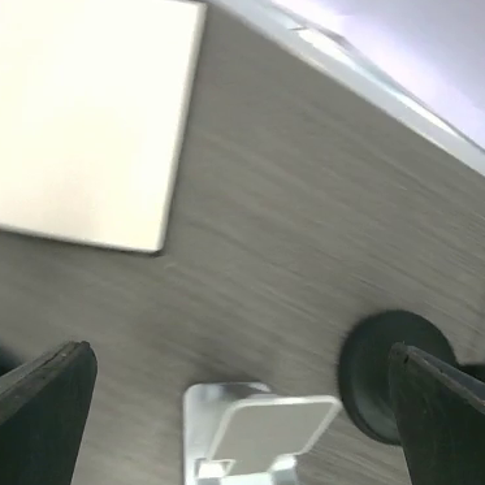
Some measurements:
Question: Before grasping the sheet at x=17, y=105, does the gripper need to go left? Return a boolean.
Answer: true

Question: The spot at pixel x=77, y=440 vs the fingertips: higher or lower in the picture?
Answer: lower

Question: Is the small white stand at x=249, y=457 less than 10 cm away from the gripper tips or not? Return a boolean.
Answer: false

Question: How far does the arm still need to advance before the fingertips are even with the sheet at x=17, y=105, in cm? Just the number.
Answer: 25.2

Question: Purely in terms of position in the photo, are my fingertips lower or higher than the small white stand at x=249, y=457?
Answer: higher

